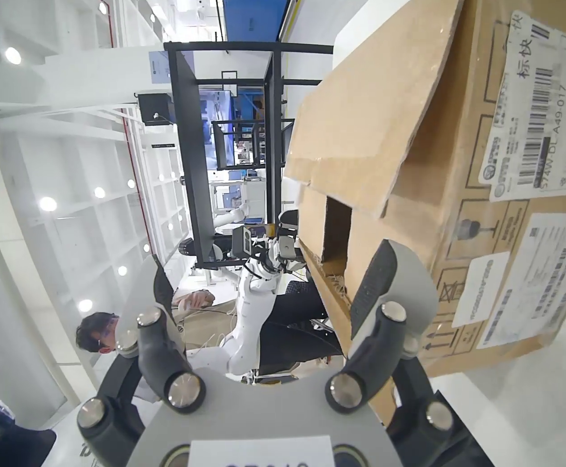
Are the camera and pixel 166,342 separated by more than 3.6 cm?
Yes.
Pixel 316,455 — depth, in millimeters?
46 mm.
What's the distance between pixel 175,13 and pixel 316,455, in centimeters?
601.8 cm.
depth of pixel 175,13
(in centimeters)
377.0 cm.
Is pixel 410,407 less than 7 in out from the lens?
Yes.
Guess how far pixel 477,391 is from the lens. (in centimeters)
23.8 cm.
